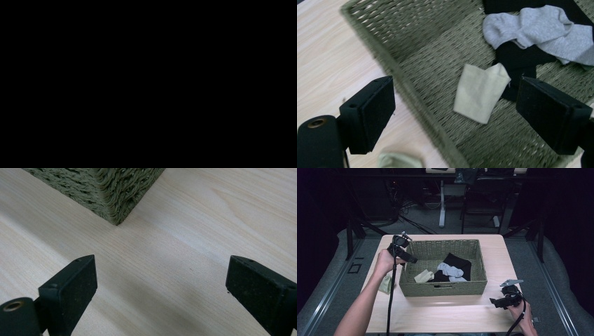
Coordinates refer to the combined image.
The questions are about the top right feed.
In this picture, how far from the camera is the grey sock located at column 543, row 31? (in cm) 24.5
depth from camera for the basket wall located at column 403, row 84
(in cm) 16.5
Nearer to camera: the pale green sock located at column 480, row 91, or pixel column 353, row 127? pixel column 353, row 127
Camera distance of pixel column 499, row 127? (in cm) 25.0
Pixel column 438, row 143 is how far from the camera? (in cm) 14.3
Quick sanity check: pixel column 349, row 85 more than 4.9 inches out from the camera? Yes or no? yes
